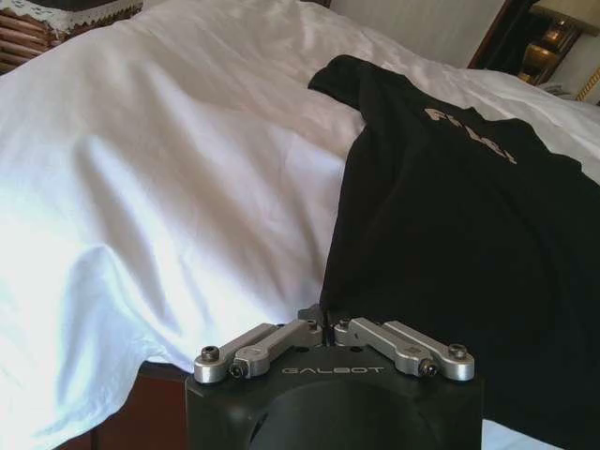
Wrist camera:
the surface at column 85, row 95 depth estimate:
24 cm
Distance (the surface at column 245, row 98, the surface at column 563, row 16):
262 cm
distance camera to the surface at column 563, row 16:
215 cm
